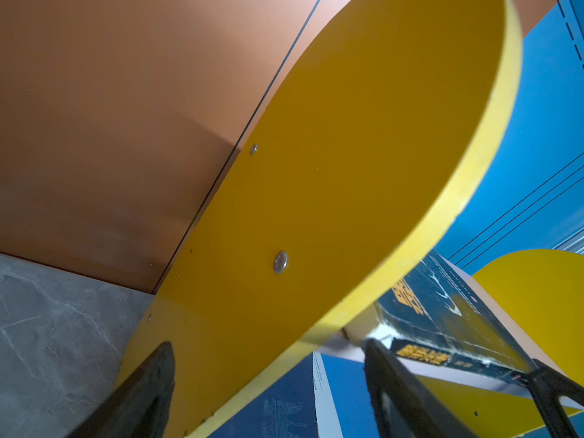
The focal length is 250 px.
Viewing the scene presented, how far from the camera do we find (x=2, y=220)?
1.160 feet

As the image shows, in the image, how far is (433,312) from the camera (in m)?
0.144

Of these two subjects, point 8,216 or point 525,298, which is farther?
point 525,298

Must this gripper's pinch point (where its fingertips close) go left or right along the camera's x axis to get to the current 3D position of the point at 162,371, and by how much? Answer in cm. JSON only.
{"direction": "left", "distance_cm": 3.3}

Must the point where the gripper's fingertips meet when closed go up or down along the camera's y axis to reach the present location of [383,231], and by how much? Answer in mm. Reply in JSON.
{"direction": "up", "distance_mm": 46}

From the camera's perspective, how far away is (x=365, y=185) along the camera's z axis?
3.70 inches

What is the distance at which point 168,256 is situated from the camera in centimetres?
46.2

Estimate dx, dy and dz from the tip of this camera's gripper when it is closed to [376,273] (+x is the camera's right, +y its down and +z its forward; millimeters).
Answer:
(35, -34, -15)

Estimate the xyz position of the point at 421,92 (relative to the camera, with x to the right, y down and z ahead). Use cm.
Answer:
(4.5, -4.2, 9.0)

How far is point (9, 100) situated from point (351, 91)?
421mm

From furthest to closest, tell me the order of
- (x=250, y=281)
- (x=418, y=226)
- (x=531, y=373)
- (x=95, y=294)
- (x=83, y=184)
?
(x=95, y=294), (x=83, y=184), (x=531, y=373), (x=250, y=281), (x=418, y=226)

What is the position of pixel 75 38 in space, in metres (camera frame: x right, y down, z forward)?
(-0.251, -0.196, 0.259)

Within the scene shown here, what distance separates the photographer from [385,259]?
7.8cm

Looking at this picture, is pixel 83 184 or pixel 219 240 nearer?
pixel 219 240

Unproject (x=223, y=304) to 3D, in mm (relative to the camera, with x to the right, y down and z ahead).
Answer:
(-44, 51, 153)

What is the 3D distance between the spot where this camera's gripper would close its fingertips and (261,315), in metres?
0.024

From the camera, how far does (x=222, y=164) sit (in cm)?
38.4

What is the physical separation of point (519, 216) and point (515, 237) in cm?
7.1

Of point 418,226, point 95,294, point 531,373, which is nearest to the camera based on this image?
point 418,226

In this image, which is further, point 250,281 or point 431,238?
point 250,281

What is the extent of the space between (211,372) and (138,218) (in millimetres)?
358

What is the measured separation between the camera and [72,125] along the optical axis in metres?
0.306

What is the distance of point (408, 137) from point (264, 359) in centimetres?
9.8

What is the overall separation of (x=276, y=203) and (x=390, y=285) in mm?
79

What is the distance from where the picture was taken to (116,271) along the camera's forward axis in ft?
1.491

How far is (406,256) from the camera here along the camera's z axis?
78 millimetres

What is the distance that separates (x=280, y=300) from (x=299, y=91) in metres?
0.141
